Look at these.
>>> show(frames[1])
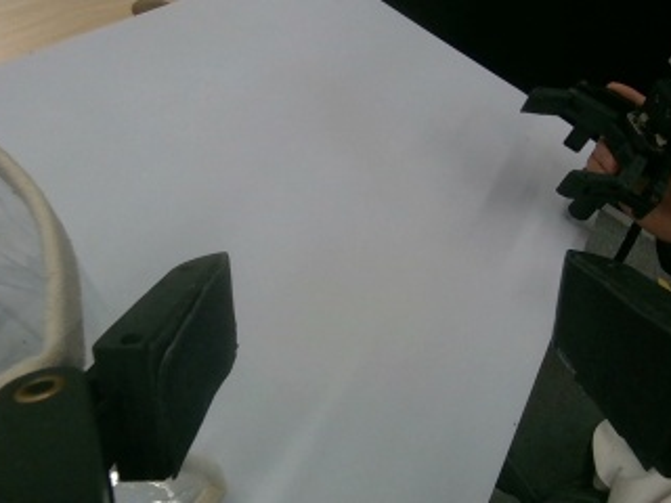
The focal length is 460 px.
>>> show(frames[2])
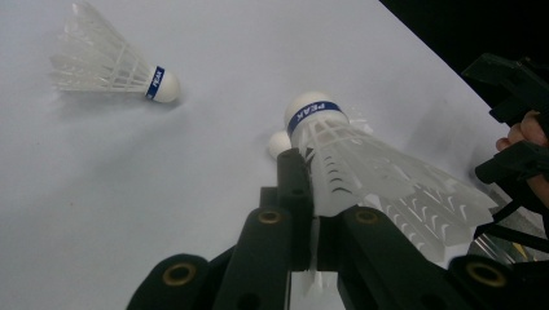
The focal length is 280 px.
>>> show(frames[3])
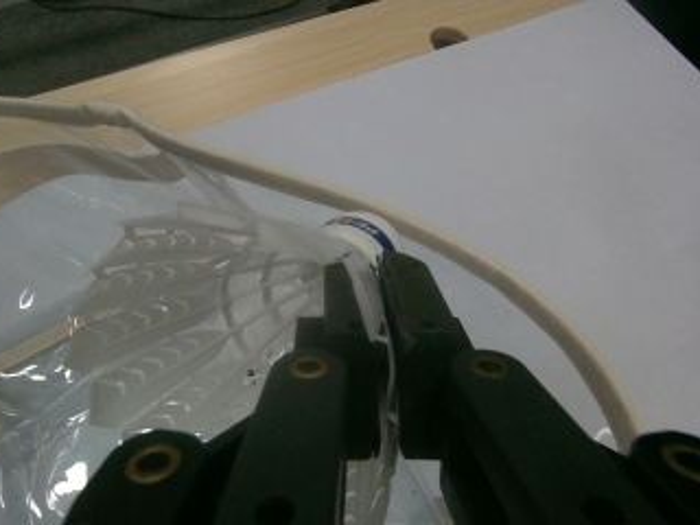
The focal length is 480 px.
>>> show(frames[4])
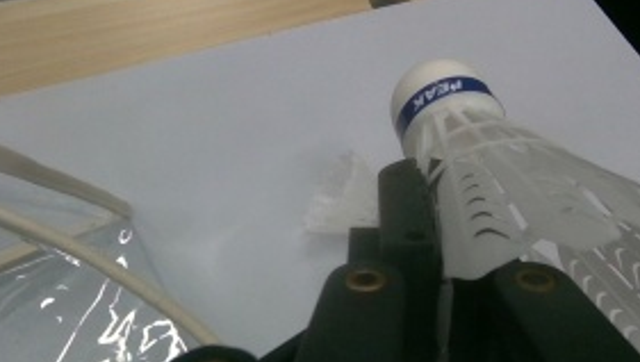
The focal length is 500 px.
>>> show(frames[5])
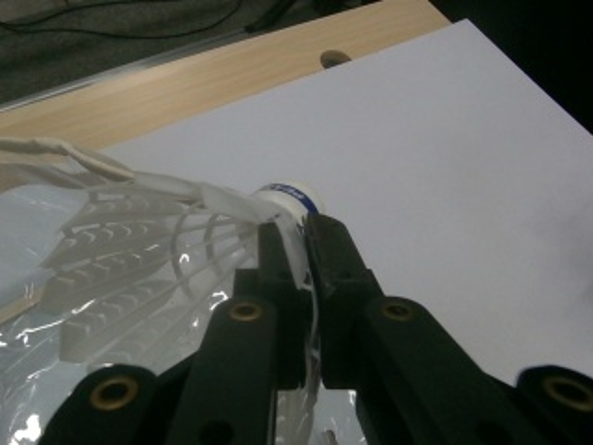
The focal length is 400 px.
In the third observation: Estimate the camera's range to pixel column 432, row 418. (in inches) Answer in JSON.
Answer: {"value_in": 3.1}
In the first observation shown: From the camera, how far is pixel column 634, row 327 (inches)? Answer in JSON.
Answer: {"value_in": 2.9}
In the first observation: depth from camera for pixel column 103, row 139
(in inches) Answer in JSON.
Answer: {"value_in": 14.4}
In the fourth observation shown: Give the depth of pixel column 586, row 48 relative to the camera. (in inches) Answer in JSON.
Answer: {"value_in": 20.2}
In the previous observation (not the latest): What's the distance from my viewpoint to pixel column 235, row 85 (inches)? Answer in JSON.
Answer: {"value_in": 15.7}
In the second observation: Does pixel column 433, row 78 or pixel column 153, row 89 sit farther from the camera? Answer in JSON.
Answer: {"value": "pixel column 433, row 78"}
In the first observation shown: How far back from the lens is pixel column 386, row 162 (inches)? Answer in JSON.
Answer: {"value_in": 17.4}
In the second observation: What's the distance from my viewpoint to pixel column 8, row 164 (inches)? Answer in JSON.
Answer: {"value_in": 6.8}
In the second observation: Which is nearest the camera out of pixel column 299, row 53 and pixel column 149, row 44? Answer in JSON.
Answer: {"value": "pixel column 149, row 44"}
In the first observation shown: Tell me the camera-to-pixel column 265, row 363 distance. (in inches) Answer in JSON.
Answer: {"value_in": 12.0}
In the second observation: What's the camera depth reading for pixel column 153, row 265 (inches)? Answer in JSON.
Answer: {"value_in": 7.0}
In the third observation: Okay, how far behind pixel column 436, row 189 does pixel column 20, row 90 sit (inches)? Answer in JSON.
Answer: {"value_in": 26.4}
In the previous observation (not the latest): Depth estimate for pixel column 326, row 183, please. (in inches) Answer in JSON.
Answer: {"value_in": 14.9}
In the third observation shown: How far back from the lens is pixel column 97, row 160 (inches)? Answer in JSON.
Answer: {"value_in": 8.1}
